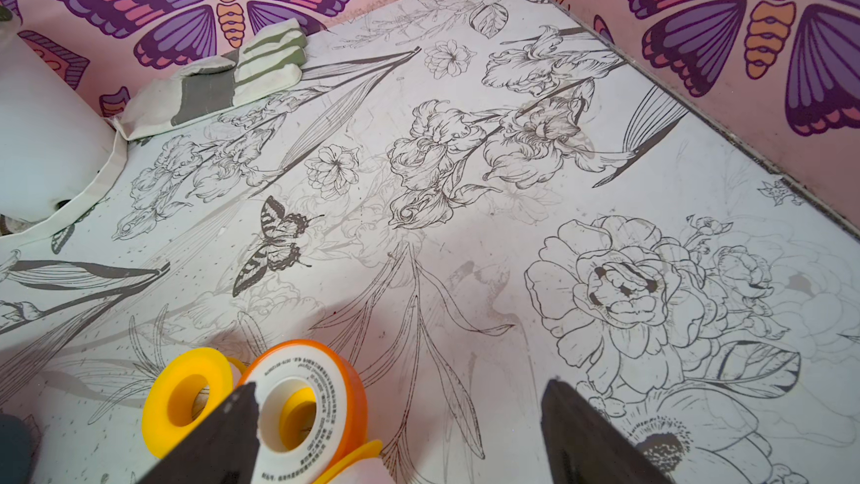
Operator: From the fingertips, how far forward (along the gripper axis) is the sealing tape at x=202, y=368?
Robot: About 0.088 metres.
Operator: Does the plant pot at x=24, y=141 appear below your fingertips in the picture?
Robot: No.
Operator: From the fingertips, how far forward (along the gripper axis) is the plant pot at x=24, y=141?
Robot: About 0.239 metres.
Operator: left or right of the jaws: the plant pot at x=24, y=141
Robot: Left.
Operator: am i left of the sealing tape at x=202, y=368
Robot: No.
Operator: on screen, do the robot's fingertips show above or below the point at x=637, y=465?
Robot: Above.
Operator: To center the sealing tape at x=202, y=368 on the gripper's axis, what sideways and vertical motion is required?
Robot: Left: 0.130 metres, down: 0.093 metres.
